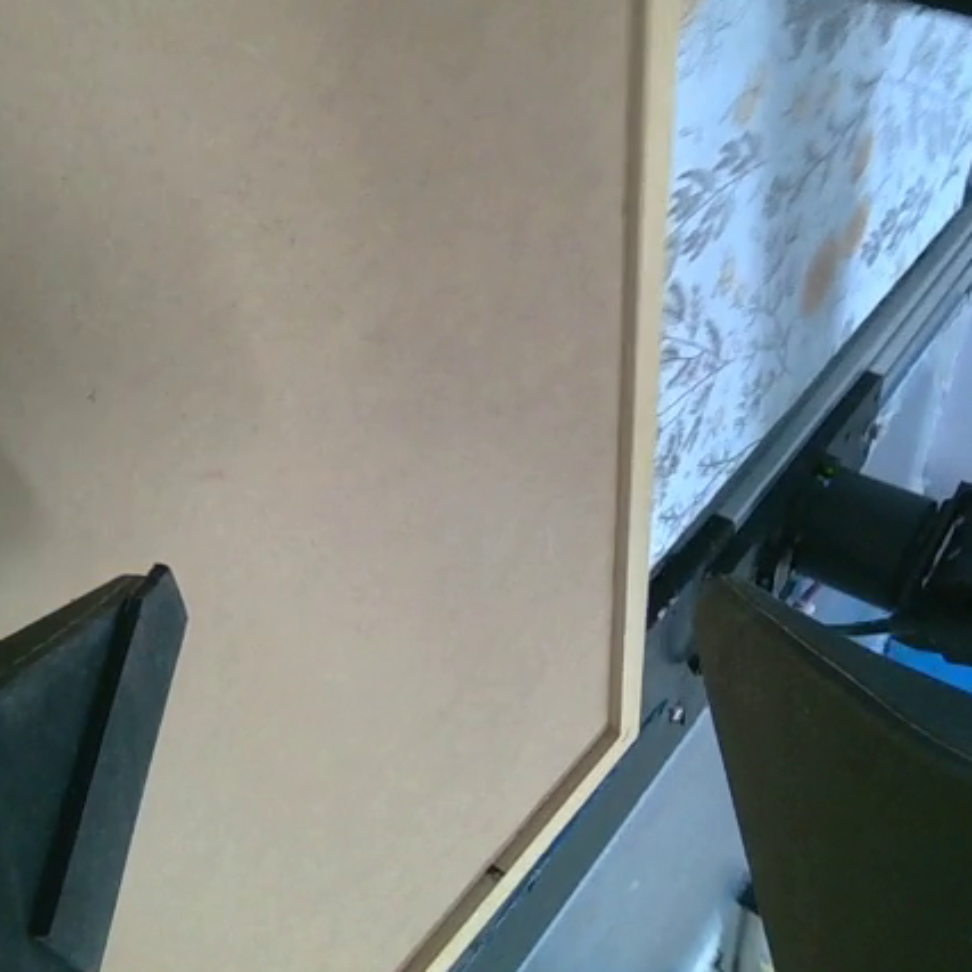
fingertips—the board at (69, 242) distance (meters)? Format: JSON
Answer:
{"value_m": 0.080}
